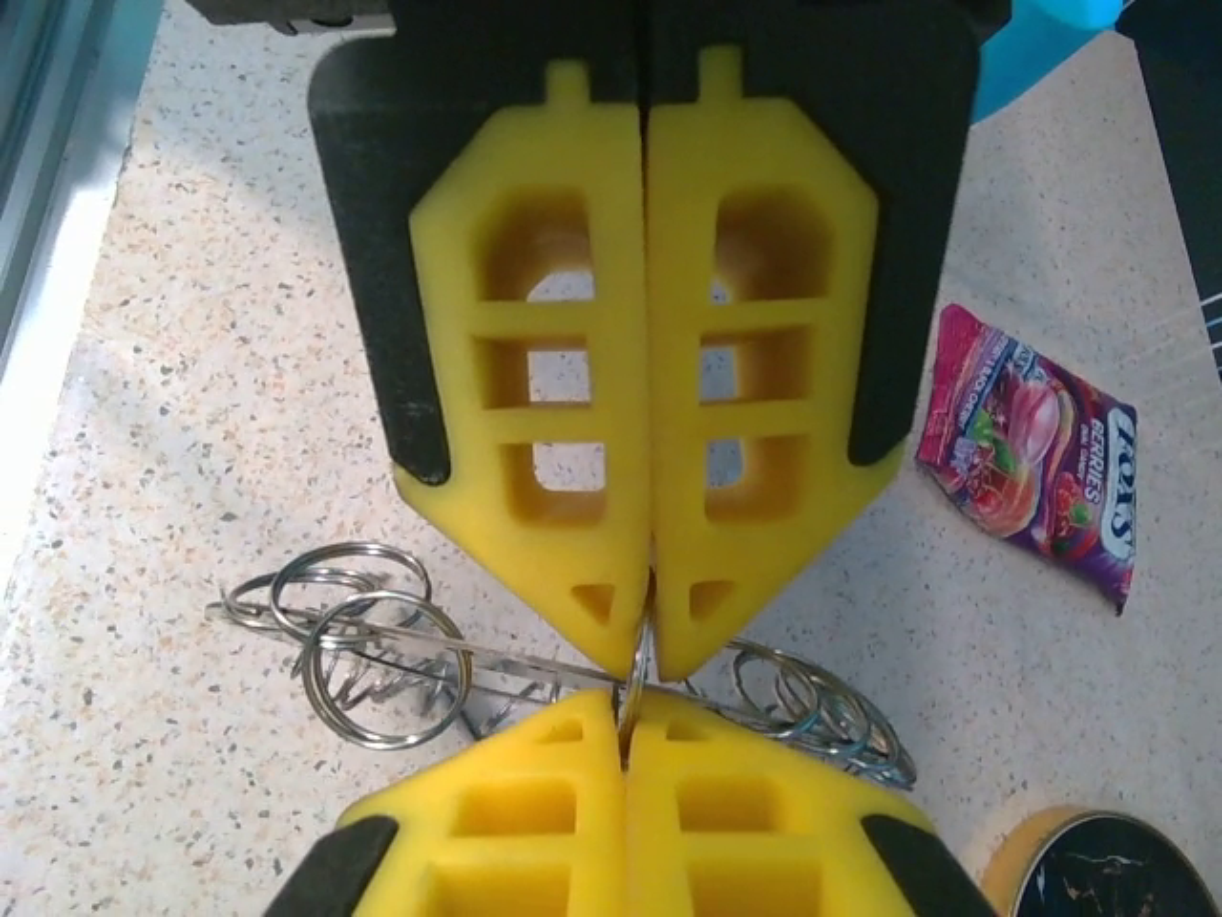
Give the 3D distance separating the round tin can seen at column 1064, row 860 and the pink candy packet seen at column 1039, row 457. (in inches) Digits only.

8.0

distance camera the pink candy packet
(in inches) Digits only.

16.2

